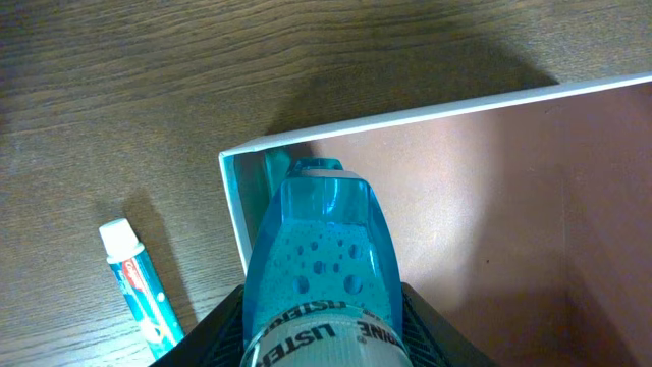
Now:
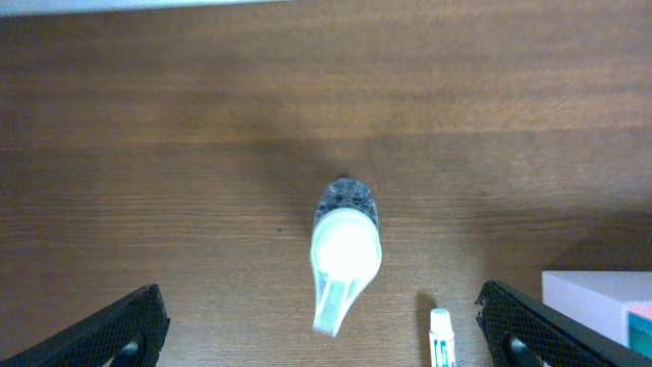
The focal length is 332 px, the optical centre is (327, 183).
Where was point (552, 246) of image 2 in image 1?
[271, 95]
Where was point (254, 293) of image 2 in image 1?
out of view
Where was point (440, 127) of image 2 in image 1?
out of view
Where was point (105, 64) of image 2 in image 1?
out of view
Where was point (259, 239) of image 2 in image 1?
out of view
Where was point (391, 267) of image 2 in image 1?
[44, 172]
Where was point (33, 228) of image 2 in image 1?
out of view
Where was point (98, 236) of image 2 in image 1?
out of view
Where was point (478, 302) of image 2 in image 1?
[178, 199]
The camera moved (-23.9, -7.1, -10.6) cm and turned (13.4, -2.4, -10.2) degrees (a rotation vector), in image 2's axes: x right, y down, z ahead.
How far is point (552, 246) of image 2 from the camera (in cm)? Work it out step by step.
Same point in image 1: (271, 95)
Lens distortion: small
Without the rotation = (271, 95) rotated by (-13.4, 2.4, 10.2) degrees = (296, 168)
Shift in x = 296 - 552 = -256 px
Pixels from centre = 296 - 327 = -31 px
Depth = (focal length × move right - pixels from centre × move ahead) / shift = (332 × (-23.9) - (-31) × (-10.6)) / (-256) = (-7934.8 - 328.6) / (-256) = -8263.4 / (-256) = 32.3 cm
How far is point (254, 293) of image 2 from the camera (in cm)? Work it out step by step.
Same point in image 1: out of view, so can't triangulate
Estimated depth ≈ 33.3 cm
